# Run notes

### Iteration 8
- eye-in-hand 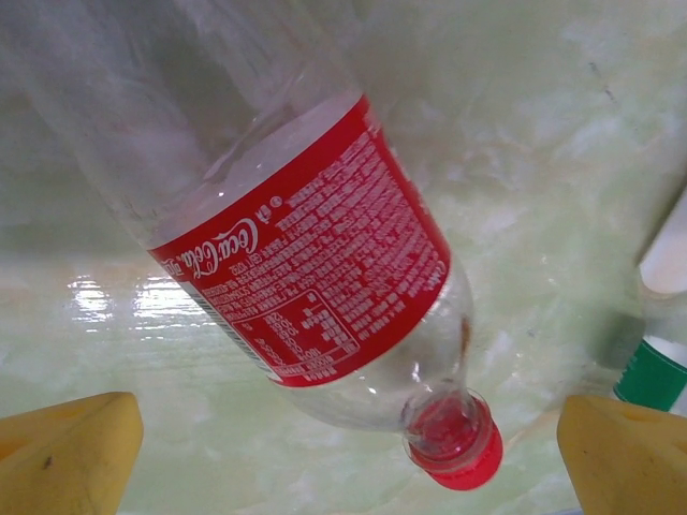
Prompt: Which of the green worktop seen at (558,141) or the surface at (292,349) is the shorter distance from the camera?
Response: the surface at (292,349)

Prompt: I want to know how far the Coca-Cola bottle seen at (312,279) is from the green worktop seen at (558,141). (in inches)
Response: around 4.8 in


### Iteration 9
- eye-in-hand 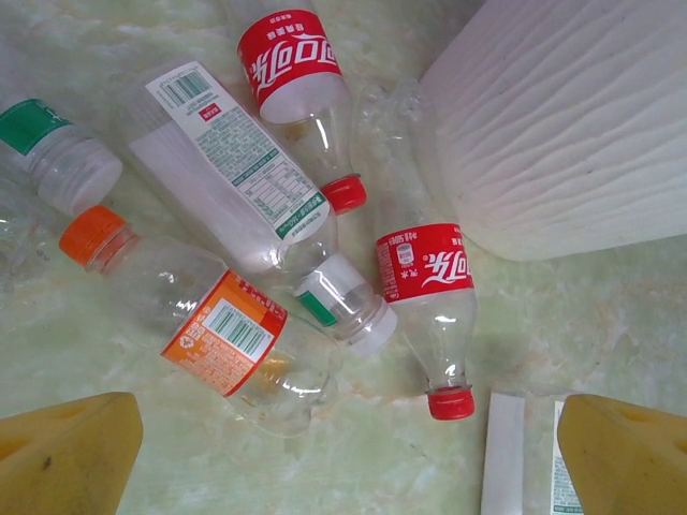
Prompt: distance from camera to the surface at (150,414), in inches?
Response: around 9.2 in

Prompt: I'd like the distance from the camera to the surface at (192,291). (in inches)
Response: around 8.1 in

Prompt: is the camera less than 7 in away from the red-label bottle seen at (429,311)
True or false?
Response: false

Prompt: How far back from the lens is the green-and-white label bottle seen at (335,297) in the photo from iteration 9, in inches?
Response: around 10.1 in

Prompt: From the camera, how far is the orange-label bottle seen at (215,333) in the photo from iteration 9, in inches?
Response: around 8.0 in


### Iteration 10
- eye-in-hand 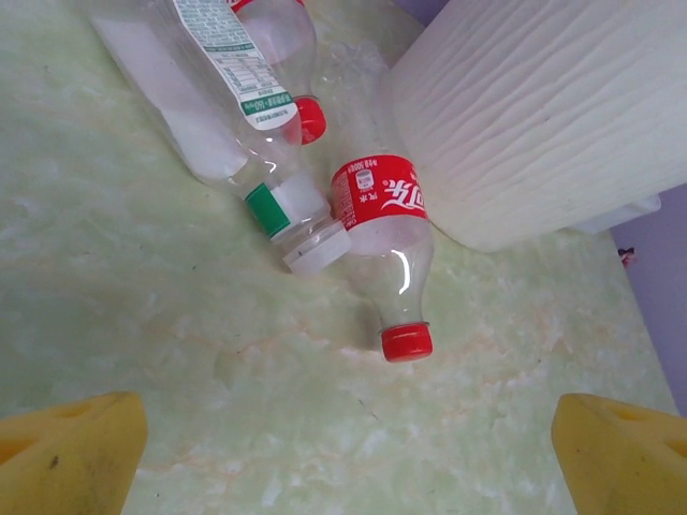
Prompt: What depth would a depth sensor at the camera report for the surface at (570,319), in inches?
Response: around 19.0 in

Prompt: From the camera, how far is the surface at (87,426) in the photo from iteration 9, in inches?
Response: around 3.0 in


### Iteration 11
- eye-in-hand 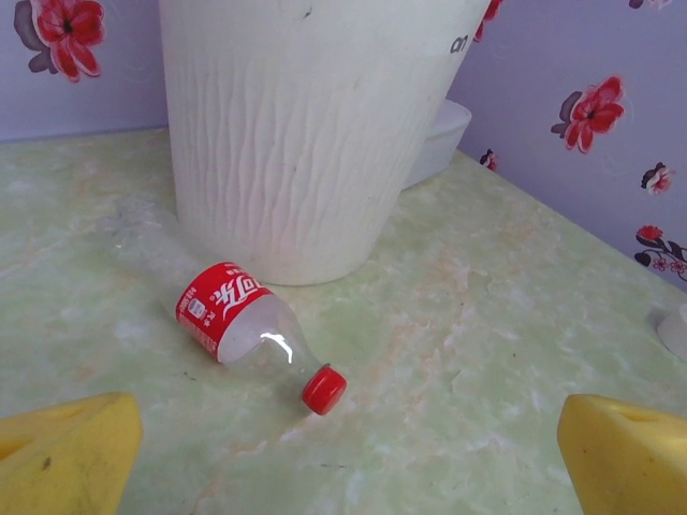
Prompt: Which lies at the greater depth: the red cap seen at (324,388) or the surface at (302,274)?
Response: the surface at (302,274)


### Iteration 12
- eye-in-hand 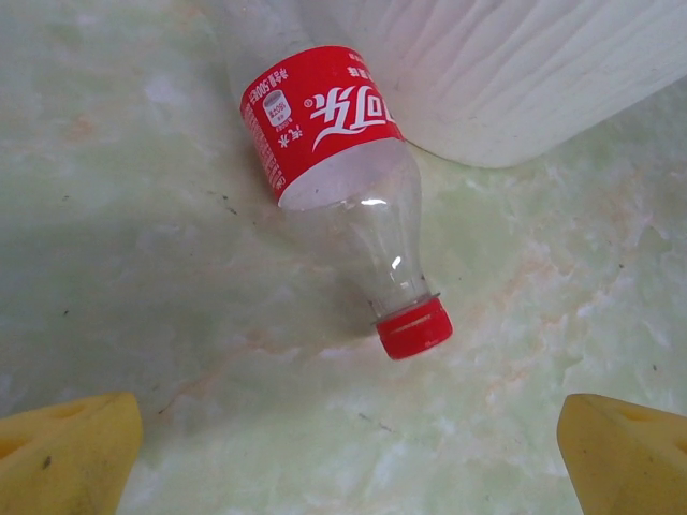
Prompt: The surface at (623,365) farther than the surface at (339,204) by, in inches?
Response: around 4.0 in

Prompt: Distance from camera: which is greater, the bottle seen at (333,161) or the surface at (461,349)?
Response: the surface at (461,349)

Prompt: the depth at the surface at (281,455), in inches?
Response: around 6.8 in

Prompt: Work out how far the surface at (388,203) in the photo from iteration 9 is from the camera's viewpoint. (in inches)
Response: around 11.9 in

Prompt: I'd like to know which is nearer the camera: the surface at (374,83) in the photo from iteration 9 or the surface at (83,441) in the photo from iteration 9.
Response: the surface at (83,441) in the photo from iteration 9

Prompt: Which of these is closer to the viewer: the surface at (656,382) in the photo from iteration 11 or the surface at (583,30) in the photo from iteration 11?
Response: the surface at (656,382) in the photo from iteration 11

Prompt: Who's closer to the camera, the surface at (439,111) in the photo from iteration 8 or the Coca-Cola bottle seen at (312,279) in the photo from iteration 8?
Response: the Coca-Cola bottle seen at (312,279) in the photo from iteration 8

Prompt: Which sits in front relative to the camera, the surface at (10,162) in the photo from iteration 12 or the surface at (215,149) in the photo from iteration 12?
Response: the surface at (10,162) in the photo from iteration 12

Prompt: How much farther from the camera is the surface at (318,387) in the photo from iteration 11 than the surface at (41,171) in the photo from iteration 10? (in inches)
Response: 3.0 in

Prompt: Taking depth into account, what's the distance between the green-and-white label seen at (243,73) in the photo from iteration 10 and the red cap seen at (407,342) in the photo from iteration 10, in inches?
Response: around 6.9 in

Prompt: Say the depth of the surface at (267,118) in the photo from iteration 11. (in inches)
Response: around 11.3 in

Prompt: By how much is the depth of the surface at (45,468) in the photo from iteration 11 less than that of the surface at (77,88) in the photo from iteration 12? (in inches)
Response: 4.7 in

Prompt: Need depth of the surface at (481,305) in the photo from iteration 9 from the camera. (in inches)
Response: around 14.2 in

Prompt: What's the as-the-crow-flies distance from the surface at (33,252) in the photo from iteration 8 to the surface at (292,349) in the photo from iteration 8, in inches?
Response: around 3.6 in

